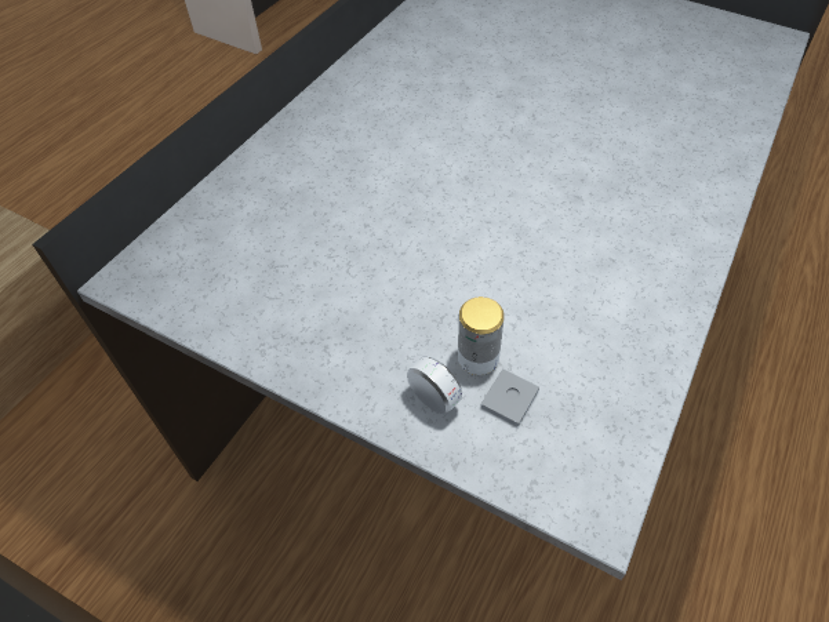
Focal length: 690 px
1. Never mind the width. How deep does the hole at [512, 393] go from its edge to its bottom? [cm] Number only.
0.5
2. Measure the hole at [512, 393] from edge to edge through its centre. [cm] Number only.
2.0
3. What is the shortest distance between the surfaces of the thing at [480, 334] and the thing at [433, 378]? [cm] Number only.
4.9
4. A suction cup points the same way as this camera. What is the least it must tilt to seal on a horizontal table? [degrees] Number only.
36
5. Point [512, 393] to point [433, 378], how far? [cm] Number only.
14.2
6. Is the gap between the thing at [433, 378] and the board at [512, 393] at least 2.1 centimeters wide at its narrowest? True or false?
True
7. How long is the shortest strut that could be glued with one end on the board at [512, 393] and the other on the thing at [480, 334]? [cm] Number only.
1.1
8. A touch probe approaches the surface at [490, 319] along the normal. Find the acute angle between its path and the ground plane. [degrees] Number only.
89
